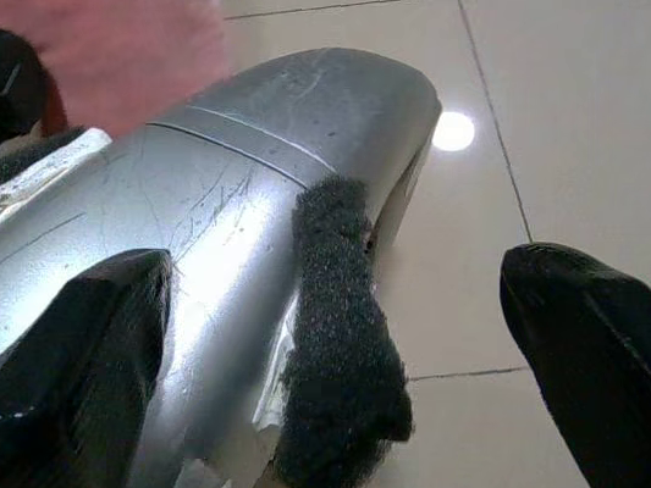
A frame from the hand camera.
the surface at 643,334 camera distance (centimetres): 6.9
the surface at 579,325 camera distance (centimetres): 7.8
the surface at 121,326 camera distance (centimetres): 7.3
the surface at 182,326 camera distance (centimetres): 10.6
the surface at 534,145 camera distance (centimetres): 63.5
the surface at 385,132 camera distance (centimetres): 19.4
